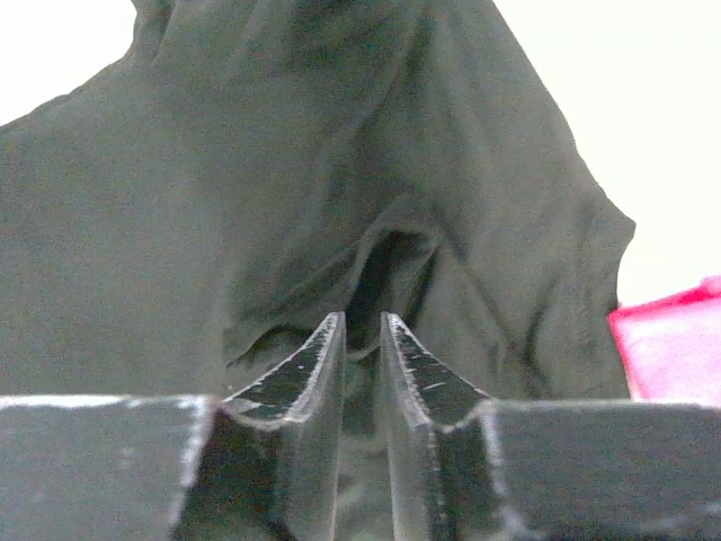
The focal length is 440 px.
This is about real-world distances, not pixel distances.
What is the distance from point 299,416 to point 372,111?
0.660 ft

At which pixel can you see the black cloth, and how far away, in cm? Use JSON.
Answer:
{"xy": [169, 203], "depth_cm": 29.2}

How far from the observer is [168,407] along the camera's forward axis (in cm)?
3.5

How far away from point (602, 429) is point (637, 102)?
8.76 inches

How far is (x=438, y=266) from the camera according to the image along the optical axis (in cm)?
24.3

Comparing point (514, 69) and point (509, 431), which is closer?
point (509, 431)

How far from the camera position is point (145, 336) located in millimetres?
323

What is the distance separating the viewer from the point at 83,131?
30.2 centimetres

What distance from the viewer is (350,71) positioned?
0.237 meters

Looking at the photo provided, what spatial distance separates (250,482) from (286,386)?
41mm

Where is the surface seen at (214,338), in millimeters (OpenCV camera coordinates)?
(-99, 52, 303)

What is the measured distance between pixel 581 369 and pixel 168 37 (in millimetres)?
305

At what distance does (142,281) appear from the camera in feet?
1.026

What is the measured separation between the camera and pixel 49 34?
11.70 inches

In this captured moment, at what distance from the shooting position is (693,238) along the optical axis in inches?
8.03

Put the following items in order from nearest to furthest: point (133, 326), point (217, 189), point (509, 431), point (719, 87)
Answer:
point (509, 431) < point (719, 87) < point (217, 189) < point (133, 326)

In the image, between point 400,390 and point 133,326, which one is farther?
point 133,326

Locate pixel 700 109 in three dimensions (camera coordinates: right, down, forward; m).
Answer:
(0.157, -0.069, 0.198)
